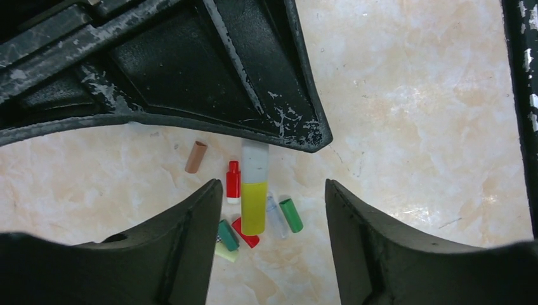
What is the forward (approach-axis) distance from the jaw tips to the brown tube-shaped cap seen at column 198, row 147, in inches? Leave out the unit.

3.5

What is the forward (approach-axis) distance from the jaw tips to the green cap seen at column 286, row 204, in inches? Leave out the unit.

1.7

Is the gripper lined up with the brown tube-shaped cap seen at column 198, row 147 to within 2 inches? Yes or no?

No.

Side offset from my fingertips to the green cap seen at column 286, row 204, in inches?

0.5 to the right

